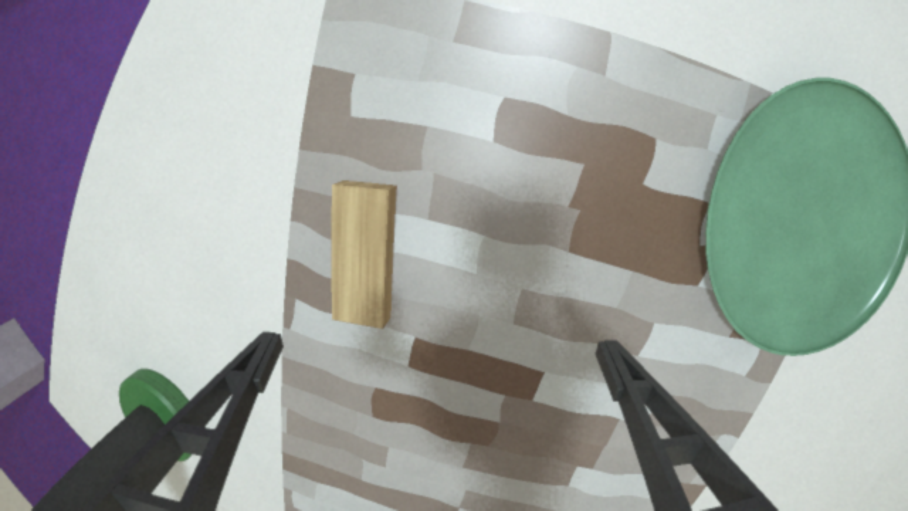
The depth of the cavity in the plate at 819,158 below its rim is 0.4 inches.
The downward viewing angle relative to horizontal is 70°.
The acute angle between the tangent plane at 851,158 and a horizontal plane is 0°.
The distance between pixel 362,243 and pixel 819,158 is 10.2 inches.
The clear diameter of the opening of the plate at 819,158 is 6.3 inches.
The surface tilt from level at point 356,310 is 0°.
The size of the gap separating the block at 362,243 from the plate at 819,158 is 6.4 inches.
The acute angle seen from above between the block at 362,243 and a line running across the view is 85°.
